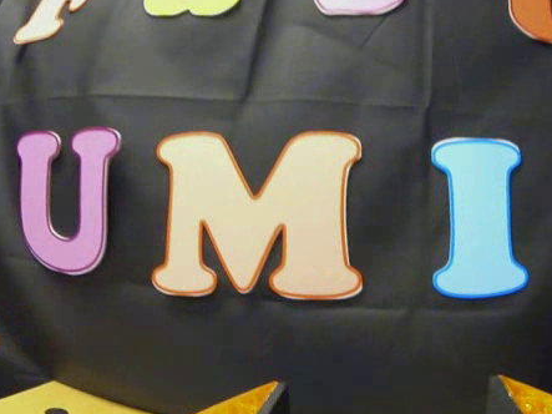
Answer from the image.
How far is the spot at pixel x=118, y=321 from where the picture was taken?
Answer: 668 mm
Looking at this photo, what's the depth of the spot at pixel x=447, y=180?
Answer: 608 mm
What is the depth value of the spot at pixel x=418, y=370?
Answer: 566 mm
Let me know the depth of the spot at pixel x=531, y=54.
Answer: 641 mm
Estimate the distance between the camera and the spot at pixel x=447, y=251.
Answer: 582 mm
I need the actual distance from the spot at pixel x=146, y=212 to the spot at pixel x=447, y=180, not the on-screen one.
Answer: 515 mm
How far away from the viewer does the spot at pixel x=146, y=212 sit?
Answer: 669 mm
